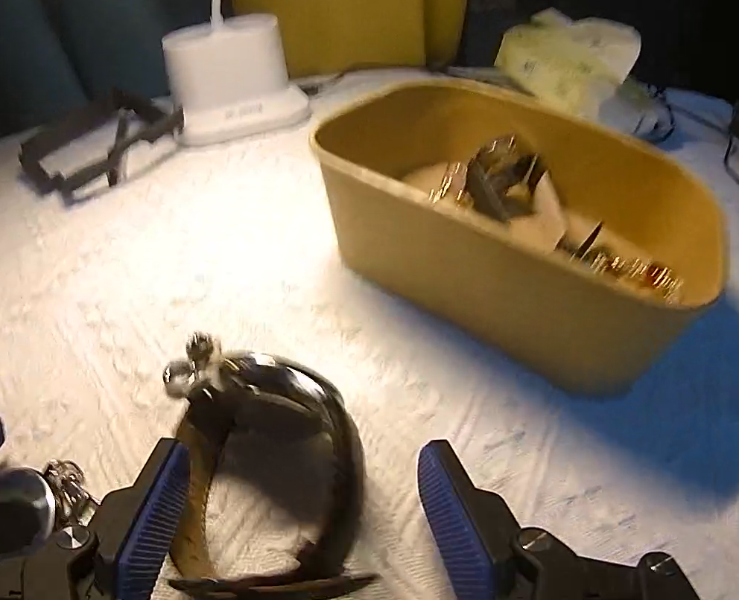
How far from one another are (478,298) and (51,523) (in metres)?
0.16

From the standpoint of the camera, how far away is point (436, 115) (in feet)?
0.75

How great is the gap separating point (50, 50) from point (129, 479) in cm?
40.5

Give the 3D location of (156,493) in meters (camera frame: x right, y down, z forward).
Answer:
(-0.045, 0.042, 0.084)

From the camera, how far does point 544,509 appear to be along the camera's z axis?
0.402 feet

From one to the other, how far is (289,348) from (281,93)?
245mm

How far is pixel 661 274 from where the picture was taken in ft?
0.58

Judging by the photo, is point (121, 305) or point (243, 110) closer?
point (121, 305)

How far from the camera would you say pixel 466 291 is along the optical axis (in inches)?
6.00

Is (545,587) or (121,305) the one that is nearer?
(545,587)

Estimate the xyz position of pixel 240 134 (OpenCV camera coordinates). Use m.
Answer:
(-0.086, -0.116, 0.294)

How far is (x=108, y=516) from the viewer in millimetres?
72

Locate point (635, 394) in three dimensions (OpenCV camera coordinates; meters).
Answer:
(0.102, 0.033, 0.150)

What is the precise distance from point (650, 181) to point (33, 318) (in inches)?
11.69

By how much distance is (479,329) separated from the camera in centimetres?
16.2

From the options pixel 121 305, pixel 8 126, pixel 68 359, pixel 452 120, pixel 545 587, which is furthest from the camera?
pixel 8 126

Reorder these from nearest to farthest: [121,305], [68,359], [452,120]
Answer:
1. [68,359]
2. [121,305]
3. [452,120]

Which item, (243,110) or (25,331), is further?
(243,110)

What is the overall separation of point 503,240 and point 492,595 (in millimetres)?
91

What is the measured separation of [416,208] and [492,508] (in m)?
0.09

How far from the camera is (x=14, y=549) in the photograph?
8.2cm

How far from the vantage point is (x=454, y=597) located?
0.344 ft

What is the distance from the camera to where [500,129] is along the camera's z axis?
0.22 meters
